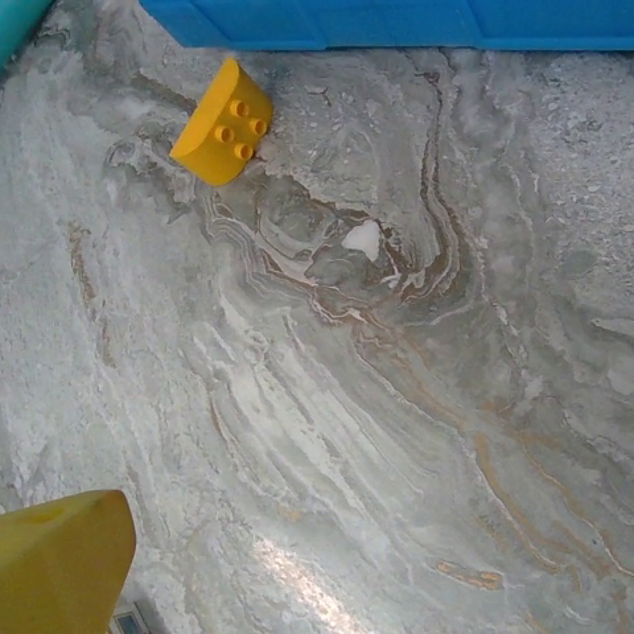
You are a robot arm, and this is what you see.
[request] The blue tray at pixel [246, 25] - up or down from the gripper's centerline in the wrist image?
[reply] up
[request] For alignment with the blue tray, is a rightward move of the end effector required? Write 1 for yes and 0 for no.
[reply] 0
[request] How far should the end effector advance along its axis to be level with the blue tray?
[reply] 241 millimeters
